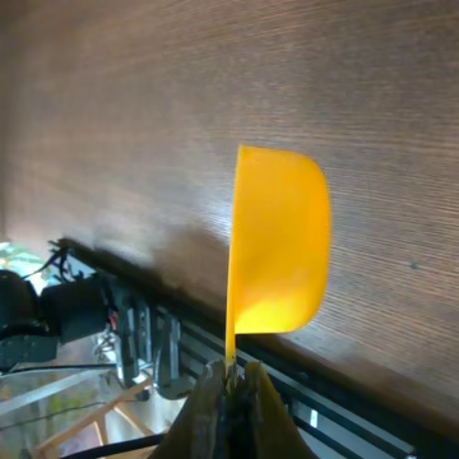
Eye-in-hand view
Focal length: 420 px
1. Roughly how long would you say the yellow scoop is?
approx. 5 cm
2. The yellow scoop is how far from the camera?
approx. 12 cm
